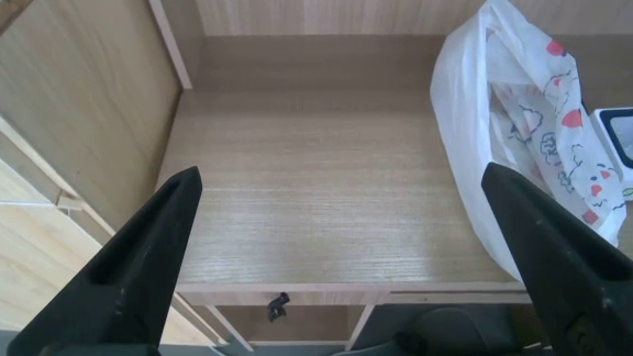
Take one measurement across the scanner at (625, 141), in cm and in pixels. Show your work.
Actual span ≈ 12.3 cm
Endpoints: (624, 108), (629, 200)
Span in the image = √((629 − 624)² + (200 − 108)²) = 92 px
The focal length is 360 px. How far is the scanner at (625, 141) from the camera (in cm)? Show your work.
Distance = focal length × actual span ÷ span in the image = 360 × 12.3 ÷ 92 = 48.1 cm
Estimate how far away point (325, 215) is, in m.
0.459
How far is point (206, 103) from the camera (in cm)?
56.4
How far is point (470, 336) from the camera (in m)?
1.064
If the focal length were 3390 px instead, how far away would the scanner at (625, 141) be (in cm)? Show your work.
Distance = focal length × actual span ÷ span in the image = 3390 × 12.3 ÷ 92 = 453.2 cm
